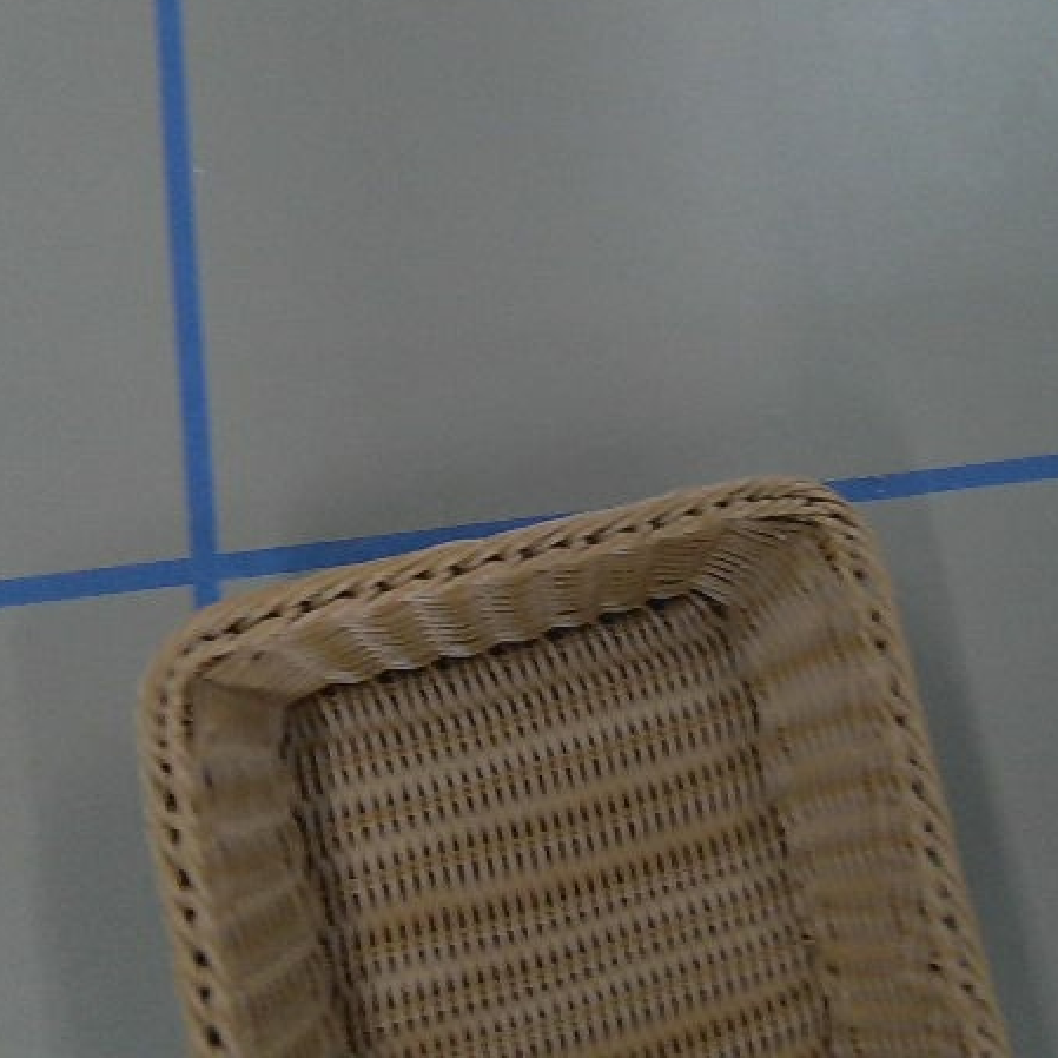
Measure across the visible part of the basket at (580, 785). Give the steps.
Real size ≈ 24.4 cm
Opposite edges: (162, 902), (929, 757)
Size in pixels = sqrt((929 - 162)^2 + (902 - 757)^2) = 781 px
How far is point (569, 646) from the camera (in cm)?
41.5
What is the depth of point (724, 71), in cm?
49.7
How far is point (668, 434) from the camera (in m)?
0.460
